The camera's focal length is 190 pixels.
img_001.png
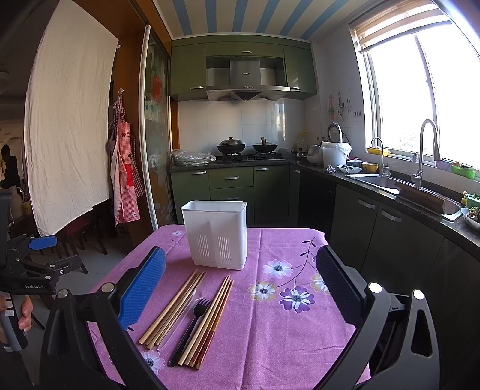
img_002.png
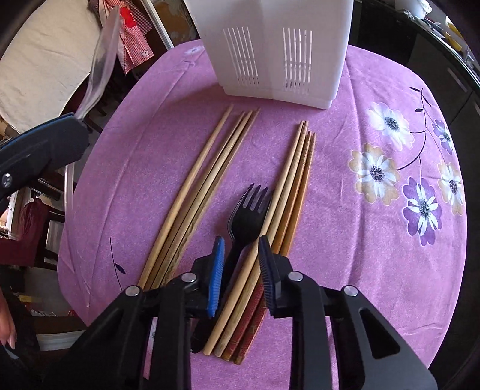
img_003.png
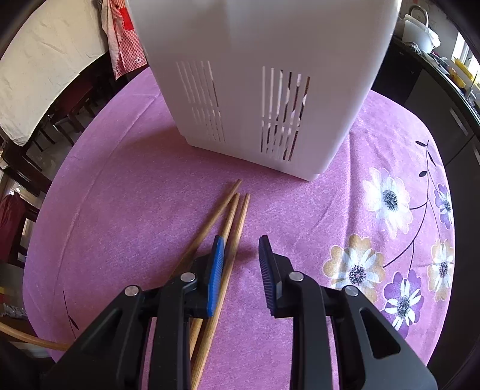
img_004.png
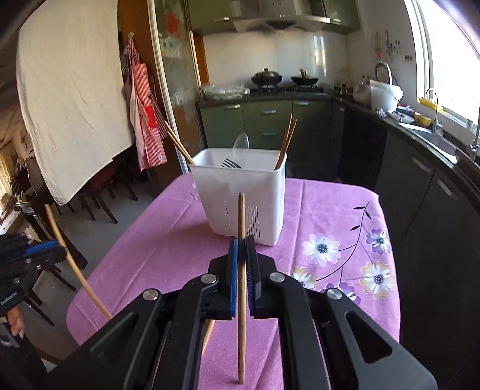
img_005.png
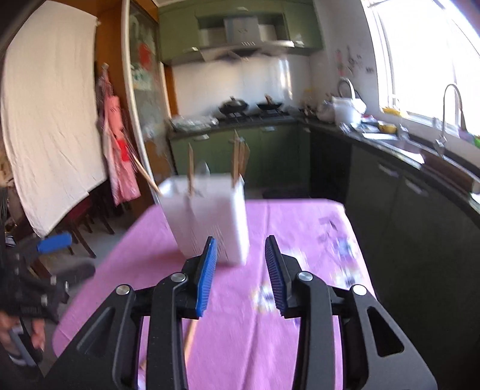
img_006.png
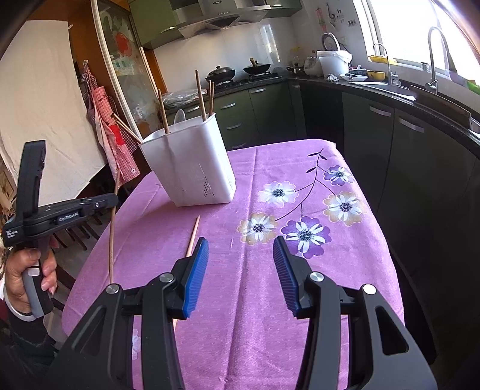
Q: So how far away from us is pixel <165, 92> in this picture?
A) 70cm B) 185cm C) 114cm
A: B
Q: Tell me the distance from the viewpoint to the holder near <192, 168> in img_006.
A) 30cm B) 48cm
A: A
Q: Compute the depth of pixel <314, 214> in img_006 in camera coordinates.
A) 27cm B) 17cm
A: A
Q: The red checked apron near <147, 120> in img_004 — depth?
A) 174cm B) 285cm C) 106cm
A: C
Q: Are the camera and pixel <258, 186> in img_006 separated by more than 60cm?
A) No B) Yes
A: A
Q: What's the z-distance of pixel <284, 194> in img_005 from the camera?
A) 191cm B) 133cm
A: A
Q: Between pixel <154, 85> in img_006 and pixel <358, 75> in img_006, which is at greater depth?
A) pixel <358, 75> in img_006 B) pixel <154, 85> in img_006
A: B
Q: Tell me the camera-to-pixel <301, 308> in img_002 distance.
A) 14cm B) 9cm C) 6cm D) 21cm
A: C
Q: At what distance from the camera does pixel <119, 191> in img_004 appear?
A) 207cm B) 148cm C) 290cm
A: A
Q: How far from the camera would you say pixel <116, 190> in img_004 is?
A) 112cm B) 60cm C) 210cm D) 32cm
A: C
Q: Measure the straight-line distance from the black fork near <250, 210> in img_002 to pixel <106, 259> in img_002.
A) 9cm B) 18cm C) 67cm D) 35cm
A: B
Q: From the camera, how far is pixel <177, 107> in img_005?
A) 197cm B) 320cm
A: A
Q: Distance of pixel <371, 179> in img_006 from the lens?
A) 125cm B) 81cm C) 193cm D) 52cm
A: B
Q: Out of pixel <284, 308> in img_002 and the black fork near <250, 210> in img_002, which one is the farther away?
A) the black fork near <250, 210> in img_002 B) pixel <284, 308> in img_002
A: A
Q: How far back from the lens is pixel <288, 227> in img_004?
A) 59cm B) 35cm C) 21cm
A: B
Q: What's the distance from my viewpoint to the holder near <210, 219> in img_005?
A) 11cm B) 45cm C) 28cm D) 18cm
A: C
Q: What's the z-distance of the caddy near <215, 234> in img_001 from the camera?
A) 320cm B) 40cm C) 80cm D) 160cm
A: B
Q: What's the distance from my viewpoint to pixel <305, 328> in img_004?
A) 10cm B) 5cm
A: B
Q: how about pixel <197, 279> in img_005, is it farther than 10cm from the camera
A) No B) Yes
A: A
